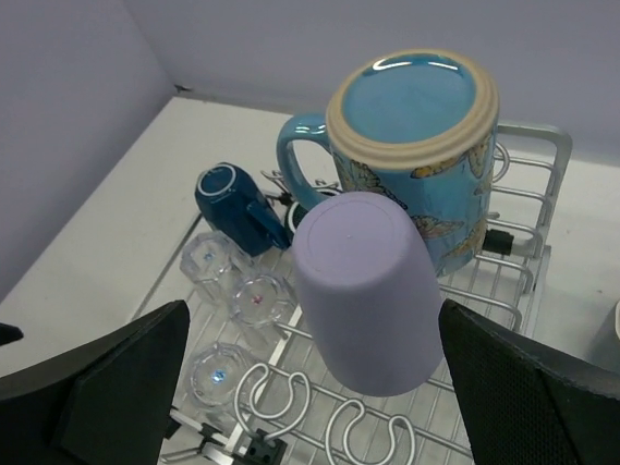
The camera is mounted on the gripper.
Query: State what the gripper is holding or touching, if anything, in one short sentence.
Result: The gripper doesn't appear to be holding anything.
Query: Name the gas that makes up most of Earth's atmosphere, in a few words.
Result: Nitrogen
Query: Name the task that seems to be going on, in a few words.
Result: Loading or unloading a dish rack
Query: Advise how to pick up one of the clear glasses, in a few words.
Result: Grip gently to avoid breaking it
Query: Does the tumbler at <366, 289> or the point at <170, 380> sit farther from the camera?
Result: The tumbler at <366, 289>.
